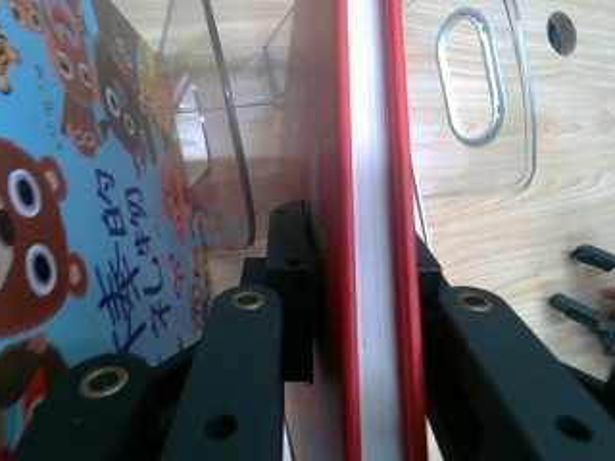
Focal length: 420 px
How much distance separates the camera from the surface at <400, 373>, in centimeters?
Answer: 6.6 cm.
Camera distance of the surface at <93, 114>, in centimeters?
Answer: 14.5 cm from the camera.
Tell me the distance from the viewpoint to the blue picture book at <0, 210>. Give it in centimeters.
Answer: About 8.6 cm from the camera.
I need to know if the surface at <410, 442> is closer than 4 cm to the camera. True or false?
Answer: False.
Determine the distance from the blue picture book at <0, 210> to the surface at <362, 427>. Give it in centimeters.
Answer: I get 8.5 cm.
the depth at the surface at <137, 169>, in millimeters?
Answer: That's 180 mm.
